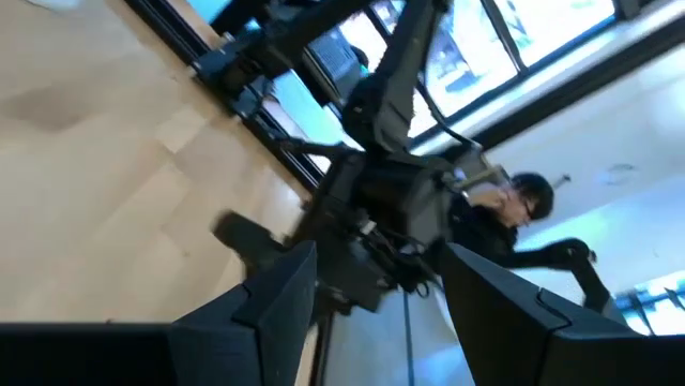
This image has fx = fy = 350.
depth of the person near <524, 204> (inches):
54.1
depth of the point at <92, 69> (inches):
17.4
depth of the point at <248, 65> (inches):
23.7
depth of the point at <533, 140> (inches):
113.3
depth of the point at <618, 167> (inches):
108.1
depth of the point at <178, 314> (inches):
14.9
